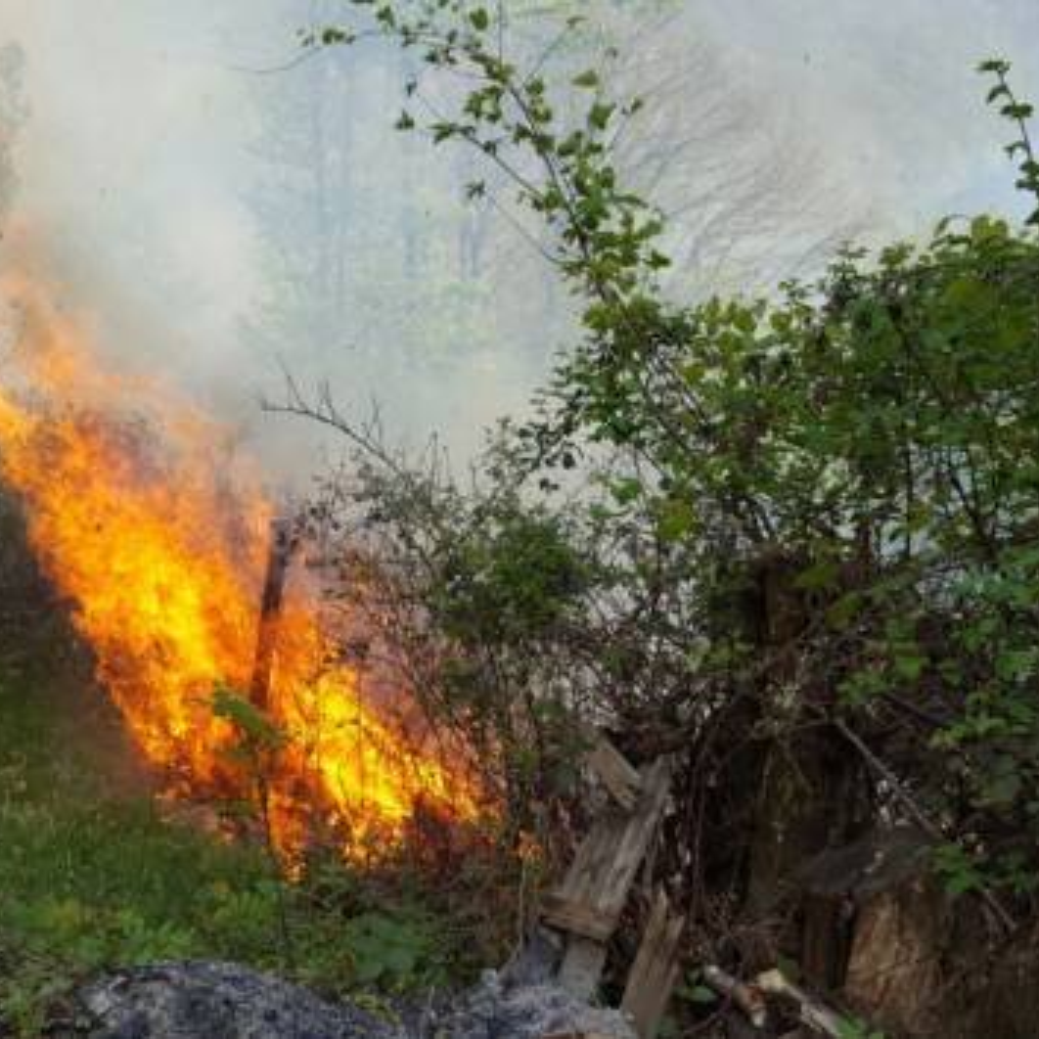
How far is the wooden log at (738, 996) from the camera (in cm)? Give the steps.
Endpoints: (704, 964), (766, 1021)
Real size ≈ 32.9 cm
Size in the image = √((766 - 704)² + (1021 - 964)²) = 84 px
Focal length ≈ 1260 px
Distance = focal length · real size / size in the image = 1260 · 32.9 / 84 = 493.5 cm
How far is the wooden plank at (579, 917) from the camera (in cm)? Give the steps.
Endpoints: (542, 905), (614, 931)
Real size ≈ 30.9 cm
Size in the image = √((614 - 542)² + (931 - 905)²) = 77 px
Distance = focal length · real size / size in the image = 1260 · 30.9 / 77 = 505.6 cm
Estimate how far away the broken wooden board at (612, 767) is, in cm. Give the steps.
Endpoints: (587, 752), (635, 803)
Real size ≈ 30.4 cm
Size in the image = √((635 - 587)² + (803 - 752)²) = 70 px
Distance = focal length · real size / size in the image = 1260 · 30.4 / 70 = 547.2 cm
